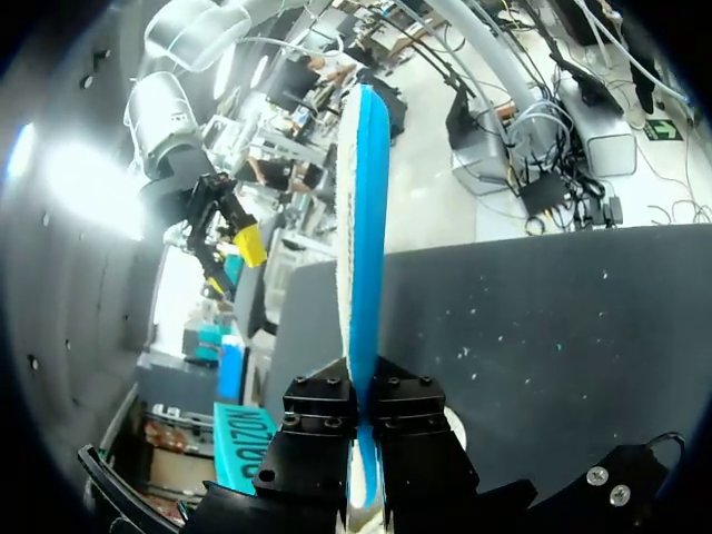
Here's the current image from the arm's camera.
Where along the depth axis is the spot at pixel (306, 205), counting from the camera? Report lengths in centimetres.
297.1cm
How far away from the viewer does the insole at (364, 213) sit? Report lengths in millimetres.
68mm
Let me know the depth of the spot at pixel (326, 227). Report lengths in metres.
2.298m
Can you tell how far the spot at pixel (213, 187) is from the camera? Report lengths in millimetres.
182mm
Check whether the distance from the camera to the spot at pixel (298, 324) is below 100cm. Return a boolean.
true
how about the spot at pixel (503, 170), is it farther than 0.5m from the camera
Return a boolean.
true
